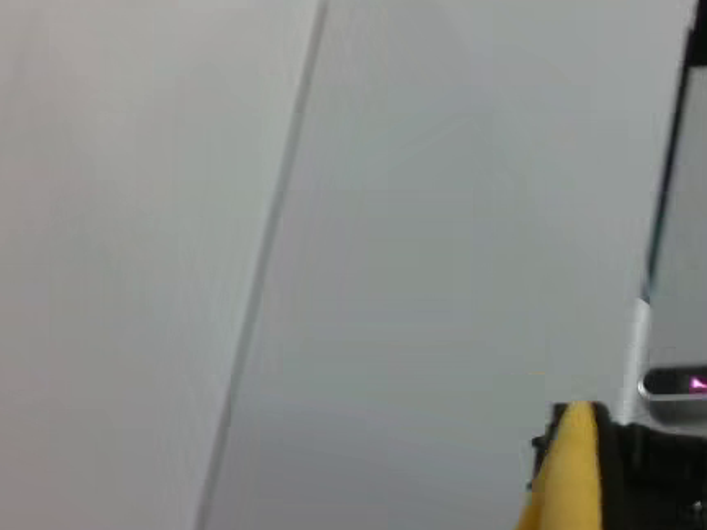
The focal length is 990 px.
**Question:** Report the depth value at point (228, 319). [centimetres] Number only.
**Answer:** 93.8

**Question:** What's the z-distance of point (477, 77) from the camera, in centimetres? Number only.
**Answer:** 99.6

**Question:** Which lies at a shorter distance from the camera: point (234, 409) or point (107, 13)?
**Answer:** point (107, 13)

**Question:** Tell me the distance between the camera and point (514, 311). [centimetres] Number only.
**Answer:** 94.8

**Question:** In three-dimensional space, how far apart are point (234, 409) and point (107, 13), in centimetres? Number only.
**Answer:** 38.9

**Question:** distance from camera to point (495, 365), in centimetres? Number only.
**Answer:** 93.9

